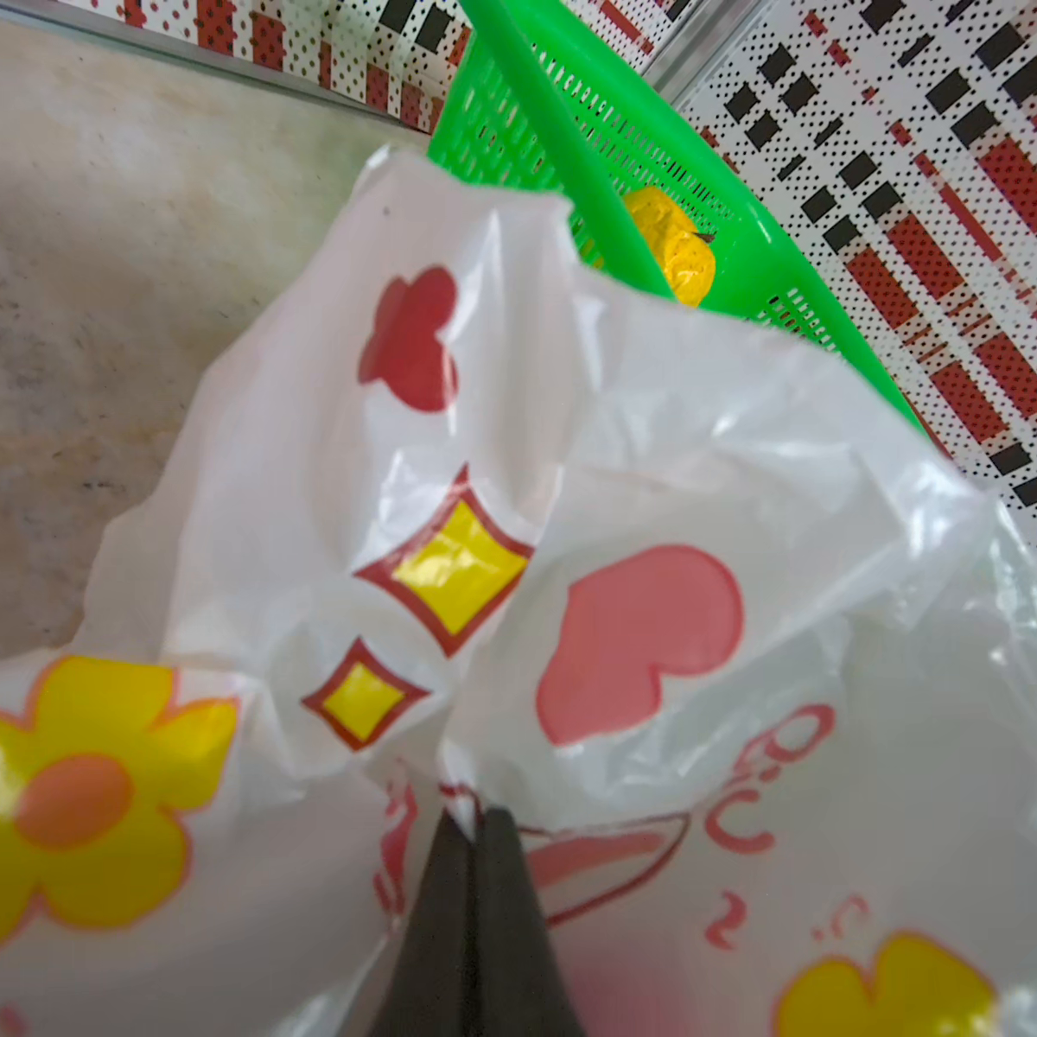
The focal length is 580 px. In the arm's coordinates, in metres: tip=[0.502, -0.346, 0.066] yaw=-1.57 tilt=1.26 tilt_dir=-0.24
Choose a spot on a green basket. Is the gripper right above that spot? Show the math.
Green basket: at (551, 120)
Where the gripper would land: (329, 892)
Gap right in the image: about -0.008 m (measured parallel to the ground, though from here the point appears right of the landing spot)
Gap up in the image: about 0.170 m
Image right, in the arm's axes = (cos(yaw), sin(yaw)) = (cos(-1.57), sin(-1.57)) = (0.001, -1.000)
Image up, in the arm's axes = (-sin(yaw), cos(yaw)) = (1.000, 0.001)
Move = gap right * image right + gap up * image up = -0.008 * (0.001, -1.000) + 0.170 * (1.000, 0.001) = (0.170, 0.008) m
Goal = tip + move = (0.502, -0.346) + (0.170, 0.008) = (0.672, -0.338) m
Length of the move = sqrt(0.170^2 + 0.008^2) = 0.170 m
Lined up (within 0.02 m)? 0.170 >= 0.02, so no
